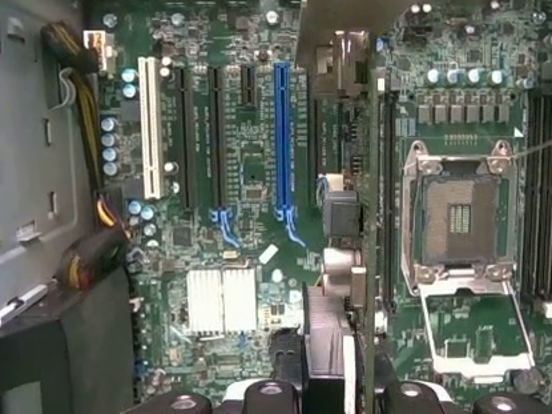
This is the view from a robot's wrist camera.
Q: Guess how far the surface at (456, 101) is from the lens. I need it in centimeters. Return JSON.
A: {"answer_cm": 33.2}
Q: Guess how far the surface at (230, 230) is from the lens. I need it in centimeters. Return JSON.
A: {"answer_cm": 34.5}
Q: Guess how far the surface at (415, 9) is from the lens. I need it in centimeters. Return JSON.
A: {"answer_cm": 31.2}
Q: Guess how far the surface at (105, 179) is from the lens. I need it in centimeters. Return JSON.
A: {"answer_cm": 34.0}
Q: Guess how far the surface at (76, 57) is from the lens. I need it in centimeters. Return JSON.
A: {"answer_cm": 26.7}
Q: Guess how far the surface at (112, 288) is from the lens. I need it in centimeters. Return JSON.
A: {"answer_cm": 30.4}
